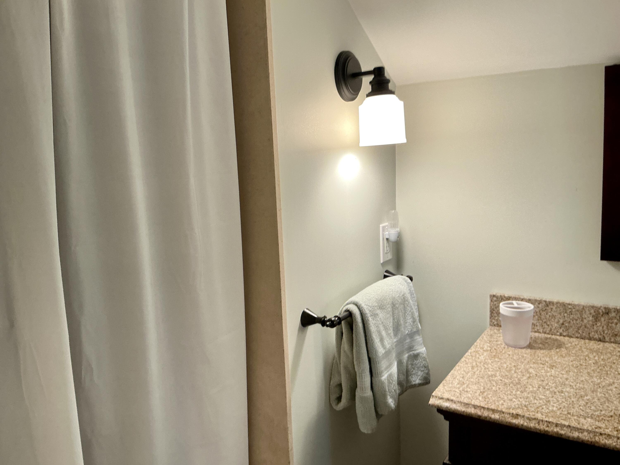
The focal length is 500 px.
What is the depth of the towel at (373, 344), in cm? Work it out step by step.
Endpoints: (374, 282), (373, 431)
Real size ≈ 40.7 cm
Size in the image = √((374 - 373)² + (431 - 282)²) = 149 px
Depth = focal length · real size / size in the image = 500 · 40.7 / 149 = 136.6 cm
